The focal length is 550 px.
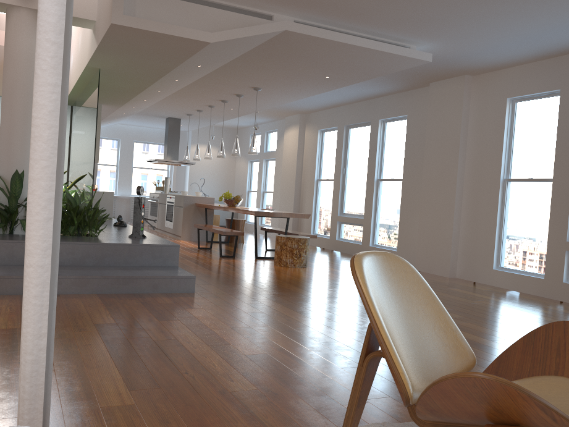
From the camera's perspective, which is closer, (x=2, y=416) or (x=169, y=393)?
(x=2, y=416)

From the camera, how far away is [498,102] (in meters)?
6.92

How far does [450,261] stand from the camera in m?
7.35

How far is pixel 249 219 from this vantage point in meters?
14.3

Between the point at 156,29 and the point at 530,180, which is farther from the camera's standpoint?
the point at 530,180

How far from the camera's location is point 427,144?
7872 millimetres

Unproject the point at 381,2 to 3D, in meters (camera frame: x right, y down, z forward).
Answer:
(0.87, -1.88, 4.91)

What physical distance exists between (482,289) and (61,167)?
5648mm

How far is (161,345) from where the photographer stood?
318cm

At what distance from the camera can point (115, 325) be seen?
355 centimetres

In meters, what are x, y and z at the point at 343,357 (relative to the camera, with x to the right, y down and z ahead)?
(0.34, 0.84, 3.21)

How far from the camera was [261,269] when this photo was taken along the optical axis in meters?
6.83

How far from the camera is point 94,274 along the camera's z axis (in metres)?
4.64

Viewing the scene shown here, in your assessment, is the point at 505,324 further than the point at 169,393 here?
Yes

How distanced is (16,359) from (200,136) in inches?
482

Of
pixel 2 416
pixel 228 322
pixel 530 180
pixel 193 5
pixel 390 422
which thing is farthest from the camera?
pixel 530 180

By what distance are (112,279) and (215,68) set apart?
3.53 metres

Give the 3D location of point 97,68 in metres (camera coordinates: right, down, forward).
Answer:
(-2.17, -1.69, 6.38)

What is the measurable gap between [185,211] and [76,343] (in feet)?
23.3

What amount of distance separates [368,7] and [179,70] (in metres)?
2.39

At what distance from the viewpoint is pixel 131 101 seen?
8799 mm

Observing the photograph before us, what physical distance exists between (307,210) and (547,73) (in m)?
5.77

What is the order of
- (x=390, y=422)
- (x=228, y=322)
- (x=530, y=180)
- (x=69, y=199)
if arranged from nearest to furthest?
(x=390, y=422) < (x=228, y=322) < (x=69, y=199) < (x=530, y=180)
